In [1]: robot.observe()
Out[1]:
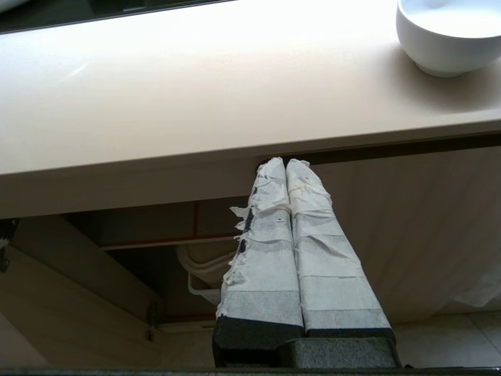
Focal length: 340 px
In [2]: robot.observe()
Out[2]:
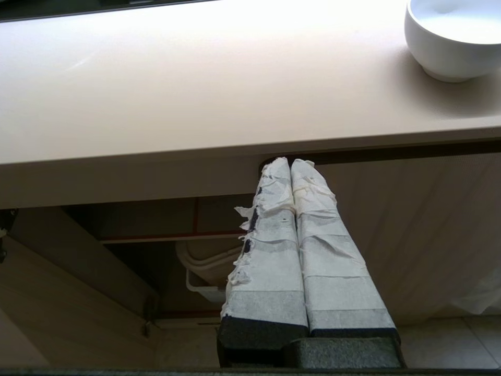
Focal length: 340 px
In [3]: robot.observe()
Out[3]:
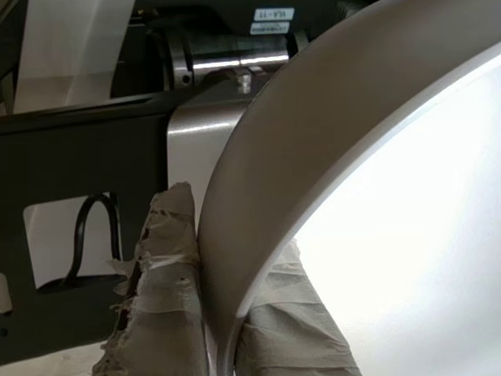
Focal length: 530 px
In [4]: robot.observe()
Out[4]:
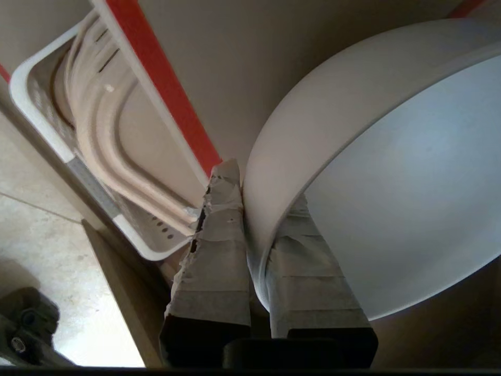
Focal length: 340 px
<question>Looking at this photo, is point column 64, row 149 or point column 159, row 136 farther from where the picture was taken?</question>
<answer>point column 64, row 149</answer>
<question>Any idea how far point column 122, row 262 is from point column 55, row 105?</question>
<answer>approximately 284mm</answer>
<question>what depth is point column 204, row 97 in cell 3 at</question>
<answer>approximately 312mm</answer>
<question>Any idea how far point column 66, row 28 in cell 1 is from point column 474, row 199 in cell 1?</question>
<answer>approximately 578mm</answer>
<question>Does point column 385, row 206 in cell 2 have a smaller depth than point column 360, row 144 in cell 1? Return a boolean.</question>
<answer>false</answer>
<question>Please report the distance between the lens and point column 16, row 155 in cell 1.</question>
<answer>approximately 349mm</answer>
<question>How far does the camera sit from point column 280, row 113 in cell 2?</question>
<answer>approximately 337mm</answer>
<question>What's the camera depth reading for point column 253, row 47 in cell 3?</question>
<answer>approximately 574mm</answer>
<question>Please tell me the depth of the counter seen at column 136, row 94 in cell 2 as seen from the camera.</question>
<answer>approximately 373mm</answer>
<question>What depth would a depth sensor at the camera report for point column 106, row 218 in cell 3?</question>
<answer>approximately 304mm</answer>
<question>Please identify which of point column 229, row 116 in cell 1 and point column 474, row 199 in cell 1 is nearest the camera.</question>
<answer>point column 229, row 116 in cell 1</answer>
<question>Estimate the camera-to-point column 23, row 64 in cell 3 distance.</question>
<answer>approximately 440mm</answer>
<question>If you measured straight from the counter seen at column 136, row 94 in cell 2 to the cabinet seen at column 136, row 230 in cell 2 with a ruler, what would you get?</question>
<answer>approximately 439mm</answer>
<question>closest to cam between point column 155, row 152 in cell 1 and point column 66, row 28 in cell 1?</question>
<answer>point column 155, row 152 in cell 1</answer>
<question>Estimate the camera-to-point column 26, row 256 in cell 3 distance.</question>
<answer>approximately 286mm</answer>
